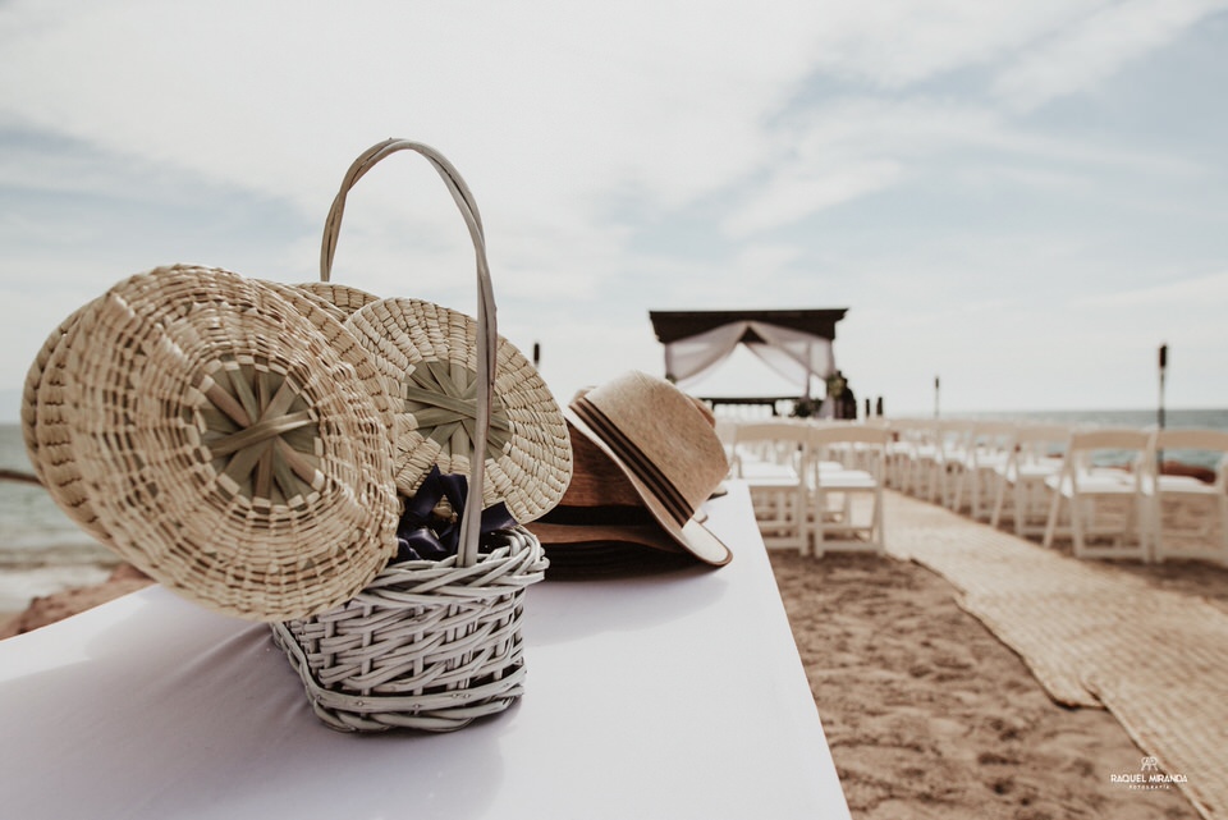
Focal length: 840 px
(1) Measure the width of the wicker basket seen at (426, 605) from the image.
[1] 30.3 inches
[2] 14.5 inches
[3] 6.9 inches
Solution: 3
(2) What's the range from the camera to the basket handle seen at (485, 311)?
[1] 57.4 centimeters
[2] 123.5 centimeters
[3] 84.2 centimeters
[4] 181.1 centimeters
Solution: 1
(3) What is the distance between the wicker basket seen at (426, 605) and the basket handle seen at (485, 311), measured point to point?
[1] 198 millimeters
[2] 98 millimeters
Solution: 1
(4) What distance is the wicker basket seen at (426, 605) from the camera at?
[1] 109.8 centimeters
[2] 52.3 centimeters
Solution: 2
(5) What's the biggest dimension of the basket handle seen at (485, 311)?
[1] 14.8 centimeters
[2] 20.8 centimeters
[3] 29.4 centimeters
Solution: 3
